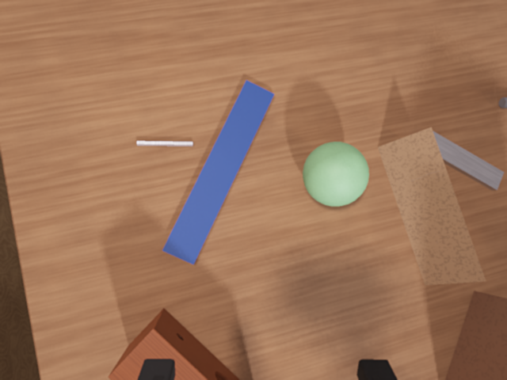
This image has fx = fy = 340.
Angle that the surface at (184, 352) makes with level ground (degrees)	89
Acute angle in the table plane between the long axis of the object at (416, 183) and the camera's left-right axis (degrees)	72
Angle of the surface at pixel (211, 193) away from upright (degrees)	90
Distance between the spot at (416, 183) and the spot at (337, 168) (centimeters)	10.0
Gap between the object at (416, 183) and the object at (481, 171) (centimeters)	1.1
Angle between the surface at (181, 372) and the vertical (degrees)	90
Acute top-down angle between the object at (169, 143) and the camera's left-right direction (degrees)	1
